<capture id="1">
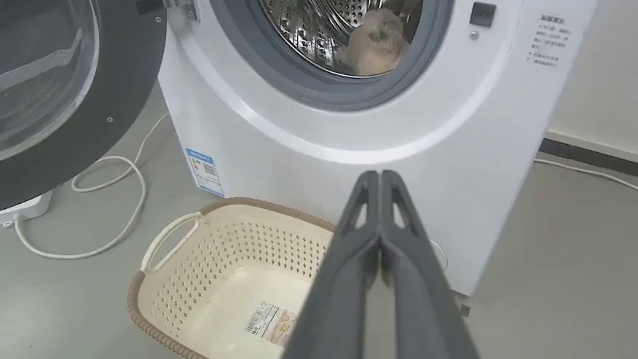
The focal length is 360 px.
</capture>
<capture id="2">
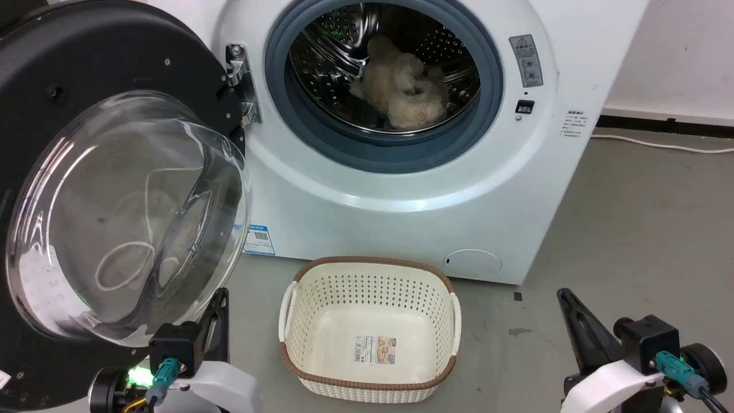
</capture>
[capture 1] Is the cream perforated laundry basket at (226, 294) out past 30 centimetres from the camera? Yes.
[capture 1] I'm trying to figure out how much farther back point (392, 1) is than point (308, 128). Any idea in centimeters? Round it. 18
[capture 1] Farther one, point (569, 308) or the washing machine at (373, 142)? point (569, 308)
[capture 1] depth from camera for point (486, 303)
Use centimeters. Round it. 62
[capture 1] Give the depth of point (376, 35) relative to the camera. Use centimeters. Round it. 56
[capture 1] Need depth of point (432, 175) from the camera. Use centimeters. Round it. 47
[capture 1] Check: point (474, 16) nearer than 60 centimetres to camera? Yes.
